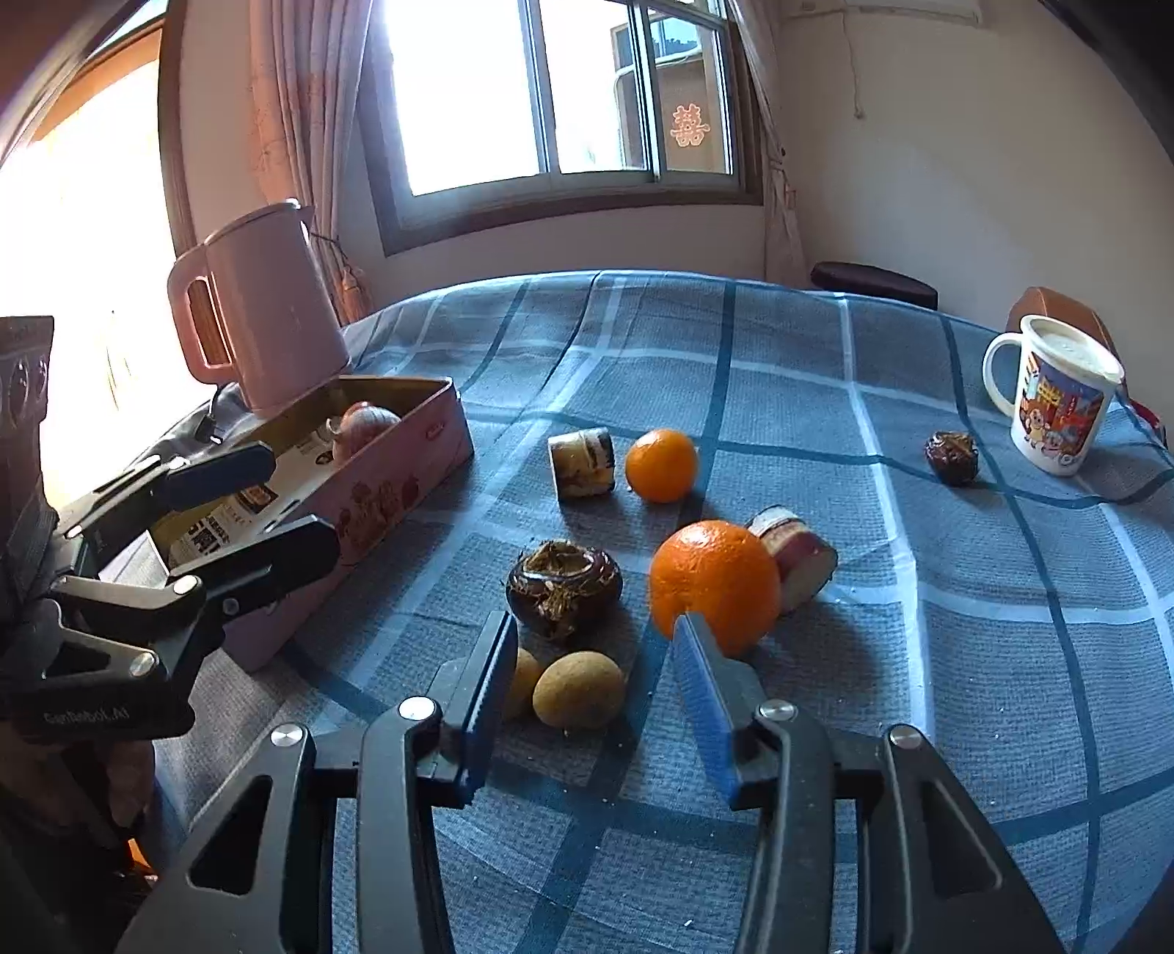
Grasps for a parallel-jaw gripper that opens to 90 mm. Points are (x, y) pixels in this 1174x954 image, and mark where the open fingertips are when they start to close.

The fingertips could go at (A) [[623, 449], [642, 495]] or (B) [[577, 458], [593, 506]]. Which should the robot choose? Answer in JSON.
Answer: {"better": "B", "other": "slips"}

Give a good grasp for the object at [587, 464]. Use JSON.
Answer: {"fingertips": [[542, 490], [627, 472]]}

